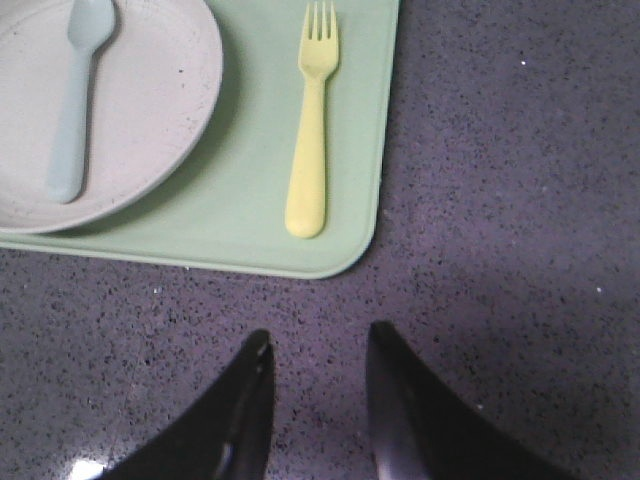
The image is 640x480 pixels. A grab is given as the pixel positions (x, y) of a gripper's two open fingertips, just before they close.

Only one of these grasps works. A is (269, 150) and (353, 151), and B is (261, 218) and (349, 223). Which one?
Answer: A

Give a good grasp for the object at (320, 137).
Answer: [[278, 144], [343, 145]]

